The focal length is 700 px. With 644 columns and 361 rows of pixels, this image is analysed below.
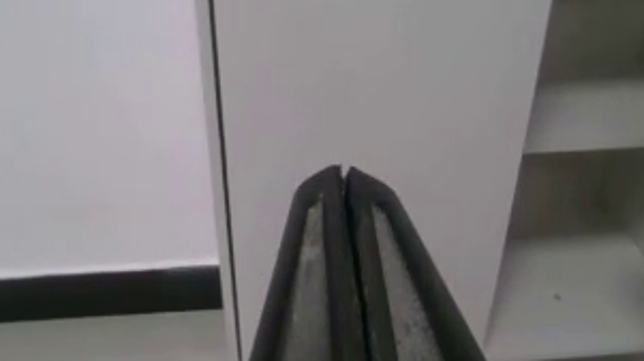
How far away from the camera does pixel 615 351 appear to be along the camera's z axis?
2.161 ft

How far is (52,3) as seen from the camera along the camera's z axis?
64.7cm

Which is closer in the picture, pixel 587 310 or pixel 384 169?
pixel 384 169

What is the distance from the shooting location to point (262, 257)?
527 millimetres

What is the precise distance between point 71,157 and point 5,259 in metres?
0.15

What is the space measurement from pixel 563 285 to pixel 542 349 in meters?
0.09

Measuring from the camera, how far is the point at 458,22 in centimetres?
45.9

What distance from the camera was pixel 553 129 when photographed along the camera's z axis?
24.15 inches

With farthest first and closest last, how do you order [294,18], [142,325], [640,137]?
[142,325]
[640,137]
[294,18]

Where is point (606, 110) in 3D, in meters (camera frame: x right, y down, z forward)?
(0.255, -0.063, 0.644)

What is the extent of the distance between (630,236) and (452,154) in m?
0.35

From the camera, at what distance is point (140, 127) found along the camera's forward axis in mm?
711

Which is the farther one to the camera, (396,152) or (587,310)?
(587,310)

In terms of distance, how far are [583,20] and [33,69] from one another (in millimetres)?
546

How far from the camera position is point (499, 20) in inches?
18.19

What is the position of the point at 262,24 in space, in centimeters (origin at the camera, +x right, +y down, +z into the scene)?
(-3.8, -9.6, 43.8)

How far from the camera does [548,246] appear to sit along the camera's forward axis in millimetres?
751

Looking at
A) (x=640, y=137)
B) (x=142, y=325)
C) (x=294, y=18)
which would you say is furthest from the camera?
(x=142, y=325)

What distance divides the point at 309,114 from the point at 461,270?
0.19m

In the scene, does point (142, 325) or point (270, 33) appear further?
point (142, 325)

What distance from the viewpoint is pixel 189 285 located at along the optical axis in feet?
2.61

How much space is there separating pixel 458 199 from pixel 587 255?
0.922 ft

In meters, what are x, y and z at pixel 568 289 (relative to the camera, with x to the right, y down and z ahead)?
(0.246, 0.111, 0.706)
